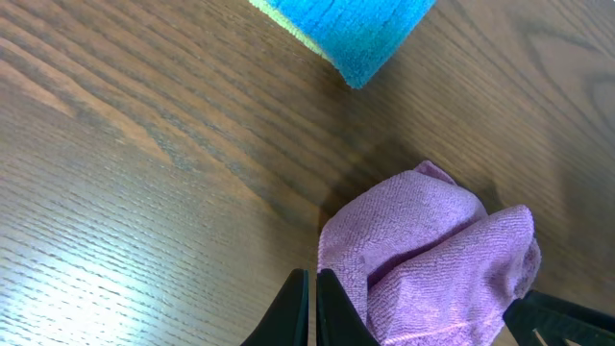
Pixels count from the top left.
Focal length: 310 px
pixel (225,104) distance from lens (mm) = 201
pixel (521,252) z distance from camera (mm) = 202
closer: pixel (285,54) or pixel (500,27) = pixel (285,54)
pixel (184,15) depth estimate (mm) = 197
Euclidean pixel (225,104)–pixel (521,252) (mm) = 215
Distance (pixel (242,24), pixel (500,27)) (mm) = 225
pixel (352,87) distance to camera (mm) = 227
